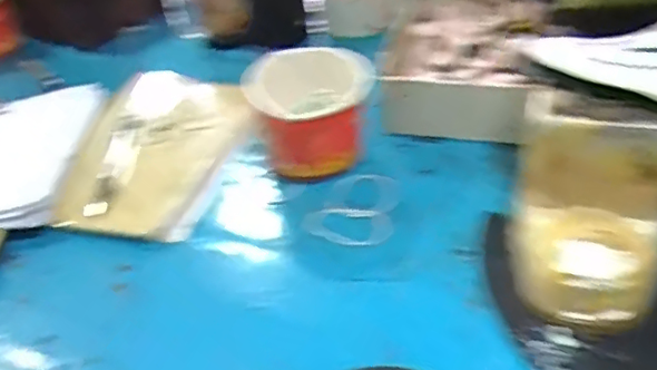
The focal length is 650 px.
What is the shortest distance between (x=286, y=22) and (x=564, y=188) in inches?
19.00

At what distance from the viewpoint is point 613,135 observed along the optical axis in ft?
1.447

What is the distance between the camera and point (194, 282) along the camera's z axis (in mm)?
525

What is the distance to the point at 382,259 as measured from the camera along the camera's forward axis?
1.719 feet

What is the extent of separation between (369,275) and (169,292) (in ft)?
0.522

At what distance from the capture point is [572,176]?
0.476 meters

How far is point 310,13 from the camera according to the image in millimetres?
863

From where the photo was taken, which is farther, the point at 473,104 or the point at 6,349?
the point at 473,104

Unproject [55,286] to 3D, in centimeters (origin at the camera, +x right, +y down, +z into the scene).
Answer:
(-22.0, 8.2, 52.5)

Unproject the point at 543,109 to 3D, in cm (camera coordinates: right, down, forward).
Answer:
(15.4, -5.4, 46.7)

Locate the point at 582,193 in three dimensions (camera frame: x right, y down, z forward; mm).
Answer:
(187, 6, 481)

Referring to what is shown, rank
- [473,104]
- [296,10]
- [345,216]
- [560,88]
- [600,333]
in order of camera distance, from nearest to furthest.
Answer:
1. [600,333]
2. [560,88]
3. [345,216]
4. [473,104]
5. [296,10]

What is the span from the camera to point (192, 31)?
0.826m

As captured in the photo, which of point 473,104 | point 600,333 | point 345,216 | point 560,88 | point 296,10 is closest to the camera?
point 600,333

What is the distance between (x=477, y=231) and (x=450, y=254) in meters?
0.032

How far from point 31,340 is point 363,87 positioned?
335mm

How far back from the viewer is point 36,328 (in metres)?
0.498

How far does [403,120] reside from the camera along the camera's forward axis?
63.4cm

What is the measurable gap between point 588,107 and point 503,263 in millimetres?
131

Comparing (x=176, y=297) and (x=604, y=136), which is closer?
(x=604, y=136)

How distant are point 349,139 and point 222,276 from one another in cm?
16.9

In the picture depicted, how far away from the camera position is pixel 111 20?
34.66 inches

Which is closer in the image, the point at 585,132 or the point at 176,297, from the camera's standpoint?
the point at 585,132
